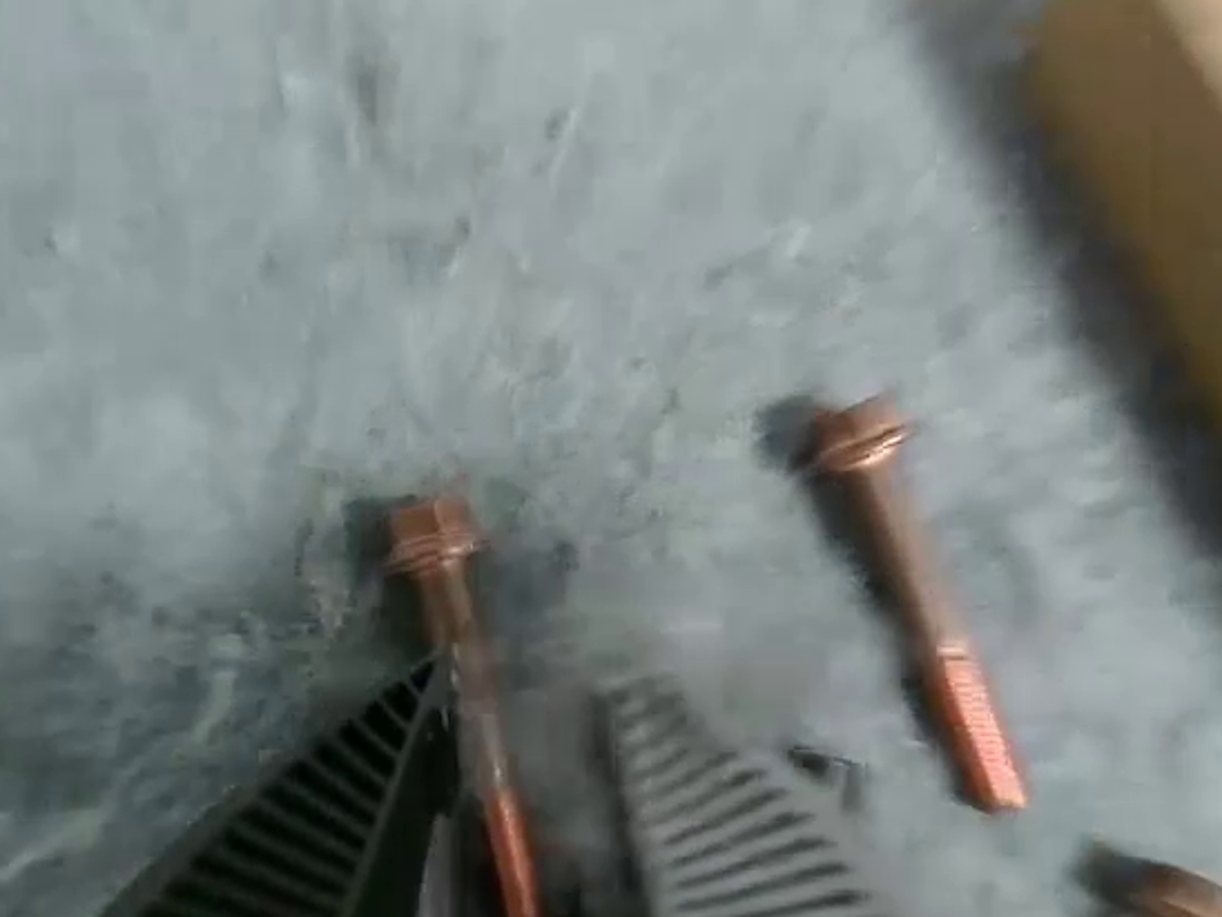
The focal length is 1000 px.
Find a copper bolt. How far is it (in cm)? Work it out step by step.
Location: (857, 440)
Edges: (849, 410), (981, 808)
Span in pixels = √((981 - 849)² + (808 - 410)²) = 419 px
True span ≈ 7.0 cm
Distance = focal length · true span / span in pixels = 1000 · 7.0 / 419 = 16.7 cm
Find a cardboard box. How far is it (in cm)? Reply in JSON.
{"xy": [1124, 72], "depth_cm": 18.3}
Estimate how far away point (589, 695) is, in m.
0.166
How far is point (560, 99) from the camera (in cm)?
19.3
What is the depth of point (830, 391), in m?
0.185
